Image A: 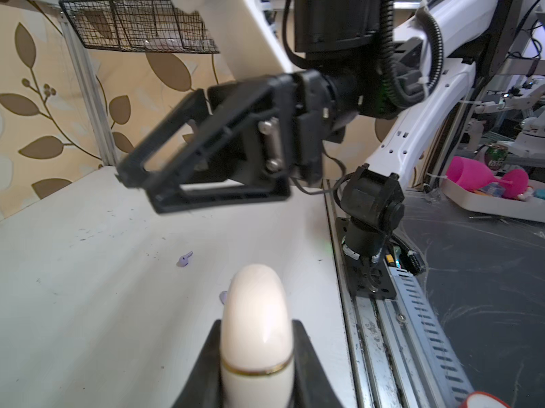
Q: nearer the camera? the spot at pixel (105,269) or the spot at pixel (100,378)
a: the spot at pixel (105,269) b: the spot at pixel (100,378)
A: b
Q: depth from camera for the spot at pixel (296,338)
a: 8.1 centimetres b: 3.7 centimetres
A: a
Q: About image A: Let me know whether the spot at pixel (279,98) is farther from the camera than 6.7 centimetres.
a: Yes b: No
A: a
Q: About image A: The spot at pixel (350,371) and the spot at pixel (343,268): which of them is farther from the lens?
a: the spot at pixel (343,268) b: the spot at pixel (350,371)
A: a
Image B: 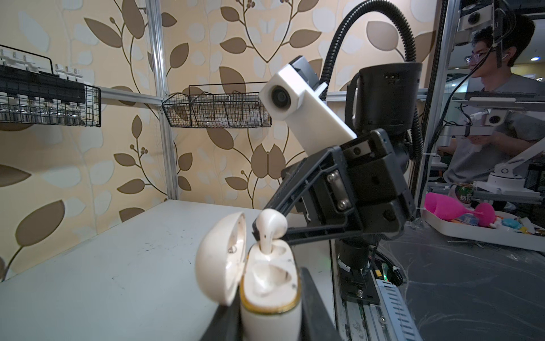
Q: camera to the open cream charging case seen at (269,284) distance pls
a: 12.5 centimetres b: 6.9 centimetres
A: b
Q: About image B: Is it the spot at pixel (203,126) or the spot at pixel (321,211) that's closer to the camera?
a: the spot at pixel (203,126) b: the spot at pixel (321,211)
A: b
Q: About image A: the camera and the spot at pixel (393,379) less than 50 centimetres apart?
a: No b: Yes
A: b
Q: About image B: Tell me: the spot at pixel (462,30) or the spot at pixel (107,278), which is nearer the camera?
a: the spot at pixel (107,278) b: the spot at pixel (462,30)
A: a
